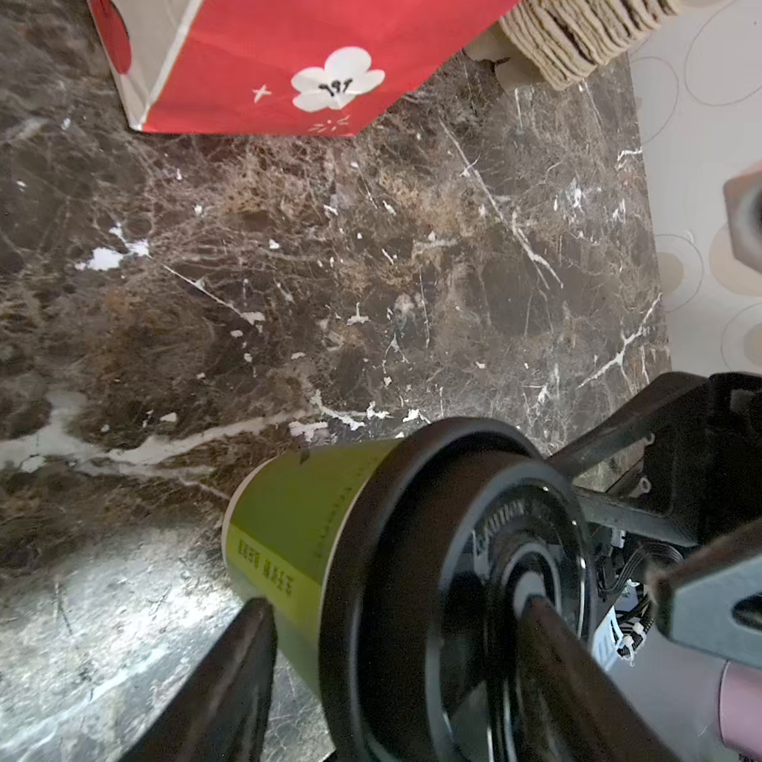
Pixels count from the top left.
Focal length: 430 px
fingertip centering move for the red bag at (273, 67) = Left: 3.9 centimeters; up: 11.1 centimeters
the green-sided paper cup left-right relation to gripper = Left
depth reading for the green-sided paper cup = 11.6 centimeters
axial distance tip to the red bag = 10.6 centimeters
